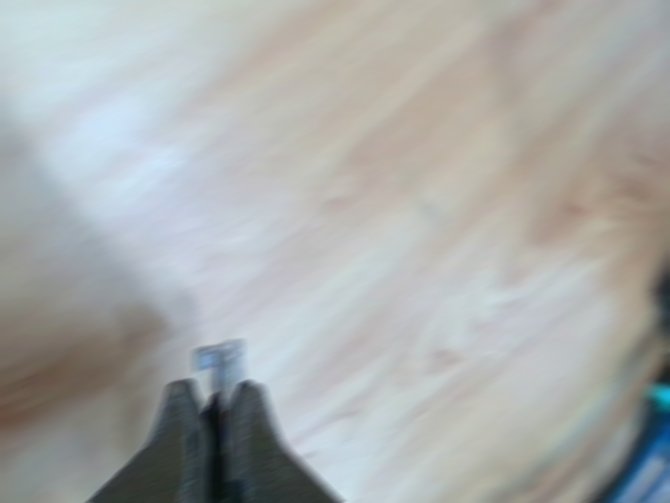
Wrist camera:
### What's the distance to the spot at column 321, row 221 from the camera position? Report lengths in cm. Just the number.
18.0

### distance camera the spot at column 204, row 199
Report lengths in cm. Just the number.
15.5

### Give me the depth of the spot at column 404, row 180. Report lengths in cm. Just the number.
19.8

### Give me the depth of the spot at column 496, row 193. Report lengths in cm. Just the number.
22.6

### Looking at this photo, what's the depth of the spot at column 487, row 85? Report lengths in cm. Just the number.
21.3

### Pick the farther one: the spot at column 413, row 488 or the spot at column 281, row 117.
spot at column 413, row 488

